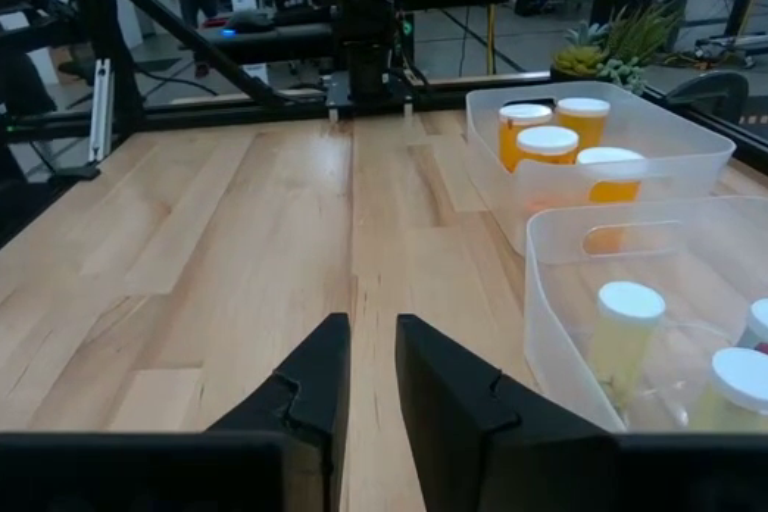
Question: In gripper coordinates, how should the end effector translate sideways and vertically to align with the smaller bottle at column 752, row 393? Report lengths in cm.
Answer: 13.8 centimeters to the right and 5.0 centimeters down

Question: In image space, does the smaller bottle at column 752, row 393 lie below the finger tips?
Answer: yes

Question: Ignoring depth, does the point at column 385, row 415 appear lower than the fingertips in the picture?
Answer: yes

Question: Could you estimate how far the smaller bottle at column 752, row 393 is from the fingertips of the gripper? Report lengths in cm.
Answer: 15.3 centimeters

